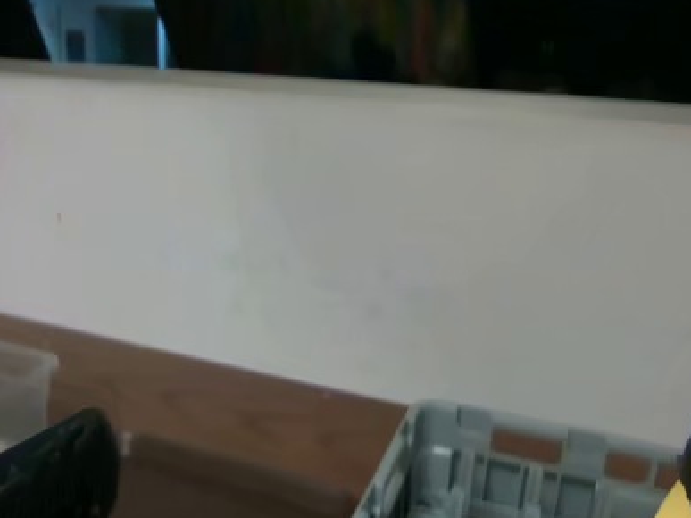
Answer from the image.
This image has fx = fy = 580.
Depth estimate for the surface at (x=620, y=502), please. 0.461 meters
I want the one farther from the camera, the surface at (x=591, y=327) or the surface at (x=197, y=288). The surface at (x=197, y=288)
Find the distance between the surface at (x=2, y=167) and the camera. 0.864 meters
Who's closer to the camera, the surface at (x=177, y=233) or the surface at (x=102, y=434)? The surface at (x=102, y=434)
The surface at (x=540, y=317) — depth? 0.627 meters
